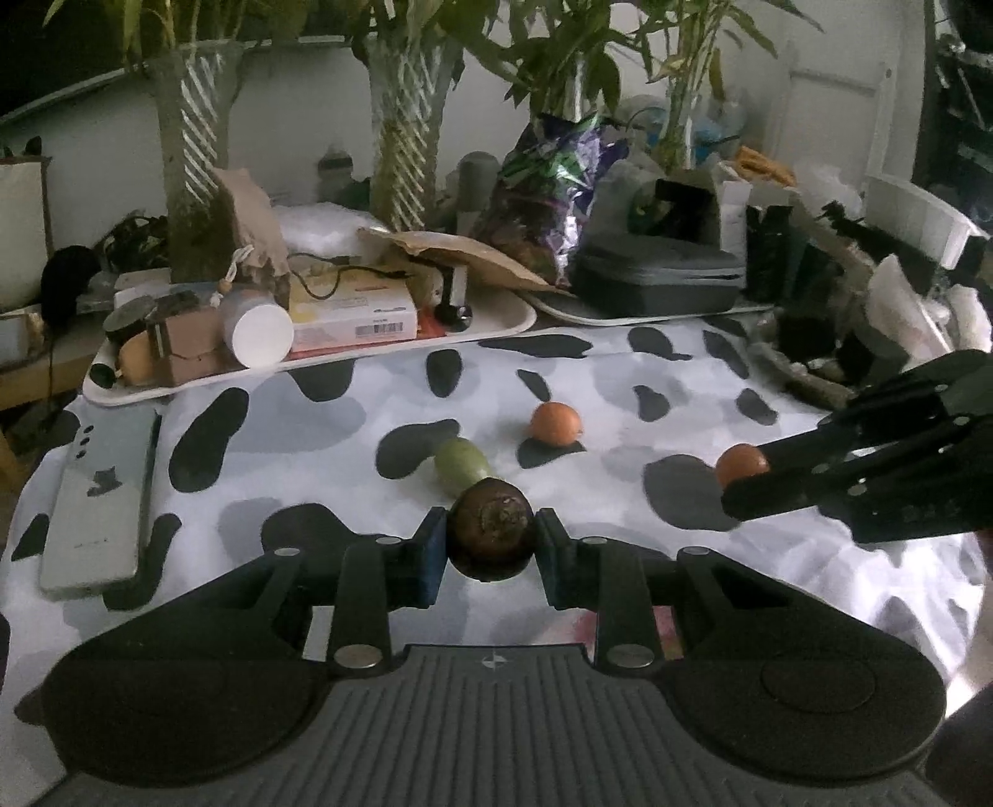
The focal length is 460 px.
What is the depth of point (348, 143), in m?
0.80
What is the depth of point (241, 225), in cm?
31.5
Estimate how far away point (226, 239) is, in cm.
40.5
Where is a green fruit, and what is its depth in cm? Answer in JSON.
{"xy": [460, 464], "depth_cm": 25.0}
